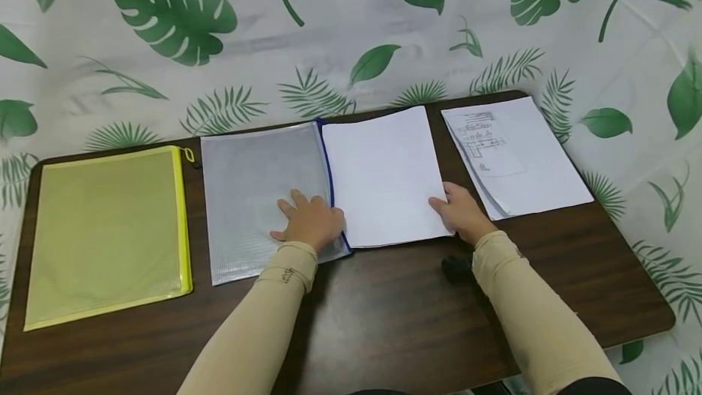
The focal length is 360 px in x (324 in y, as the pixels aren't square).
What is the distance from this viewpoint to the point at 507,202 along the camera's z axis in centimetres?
64.3

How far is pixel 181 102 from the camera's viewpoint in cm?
67.6

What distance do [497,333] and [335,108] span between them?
1.840ft

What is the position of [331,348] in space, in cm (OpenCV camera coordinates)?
(-2.9, 25.3, 52.7)

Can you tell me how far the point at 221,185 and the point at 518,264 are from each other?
0.53 metres

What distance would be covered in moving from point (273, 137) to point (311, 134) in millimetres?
75

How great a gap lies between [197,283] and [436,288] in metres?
0.39

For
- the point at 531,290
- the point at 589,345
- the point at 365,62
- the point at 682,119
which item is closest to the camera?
the point at 589,345

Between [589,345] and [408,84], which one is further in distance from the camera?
[408,84]

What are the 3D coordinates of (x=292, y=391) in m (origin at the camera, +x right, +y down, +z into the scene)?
(-0.084, 0.308, 0.496)

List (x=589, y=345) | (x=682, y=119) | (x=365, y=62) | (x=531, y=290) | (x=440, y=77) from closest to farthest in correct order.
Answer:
(x=589, y=345) < (x=531, y=290) < (x=682, y=119) < (x=365, y=62) < (x=440, y=77)

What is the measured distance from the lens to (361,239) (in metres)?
0.60

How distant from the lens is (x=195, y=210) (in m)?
0.65

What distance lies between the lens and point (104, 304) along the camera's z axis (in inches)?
22.14

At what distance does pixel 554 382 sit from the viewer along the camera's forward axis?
346mm

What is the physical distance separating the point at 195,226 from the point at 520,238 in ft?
1.89

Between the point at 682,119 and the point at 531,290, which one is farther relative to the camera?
the point at 682,119

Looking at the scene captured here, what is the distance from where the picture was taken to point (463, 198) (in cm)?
59.1

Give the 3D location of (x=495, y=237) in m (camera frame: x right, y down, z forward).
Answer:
(0.208, 0.063, 0.498)

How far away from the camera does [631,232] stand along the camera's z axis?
1.992ft

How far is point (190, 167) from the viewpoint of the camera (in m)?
0.70

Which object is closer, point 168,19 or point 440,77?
point 168,19

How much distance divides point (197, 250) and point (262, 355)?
299mm
